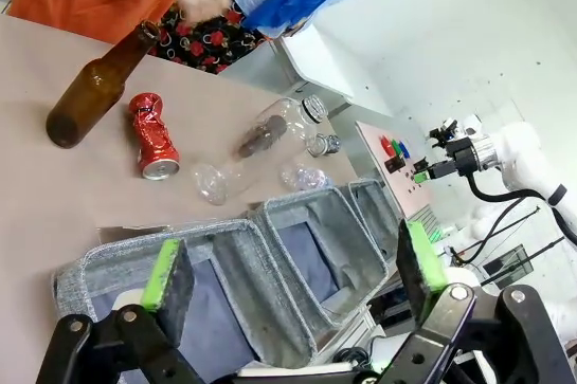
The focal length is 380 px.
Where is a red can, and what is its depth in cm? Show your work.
Pixel: (152, 135)
Opposite edges: (136, 139), (169, 133)
Size in the image = √((169 - 136)² + (139 - 133)²) = 34 px
True size ≈ 4.6 cm
Distance = focal length · true size / size in the image = 380 · 4.6 / 34 = 51.4 cm
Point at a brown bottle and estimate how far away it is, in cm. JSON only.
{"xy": [98, 91], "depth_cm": 36.8}
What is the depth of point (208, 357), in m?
0.419
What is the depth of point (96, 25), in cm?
59.8
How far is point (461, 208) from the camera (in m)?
3.290
